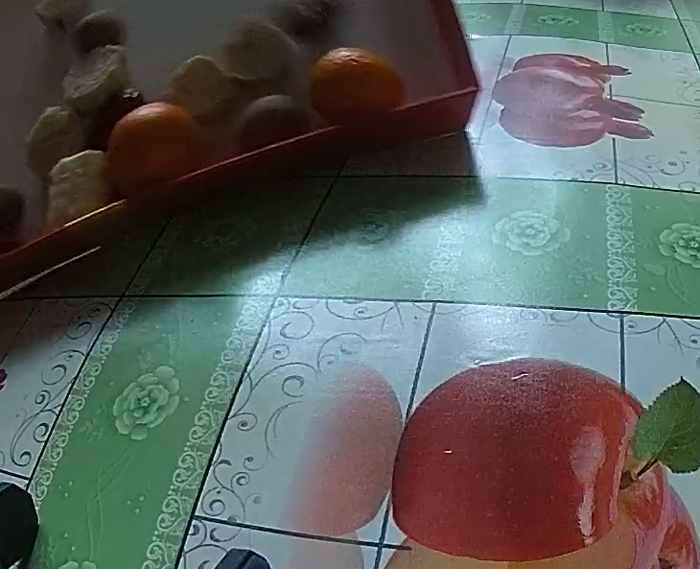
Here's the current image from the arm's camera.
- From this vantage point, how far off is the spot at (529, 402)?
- 13.0 centimetres
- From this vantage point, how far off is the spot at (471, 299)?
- 15.7 centimetres
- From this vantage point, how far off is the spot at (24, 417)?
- 16.7 centimetres
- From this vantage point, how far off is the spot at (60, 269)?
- 22.0 centimetres
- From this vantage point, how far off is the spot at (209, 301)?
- 18.1 centimetres
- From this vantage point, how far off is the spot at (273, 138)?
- 20.6 centimetres
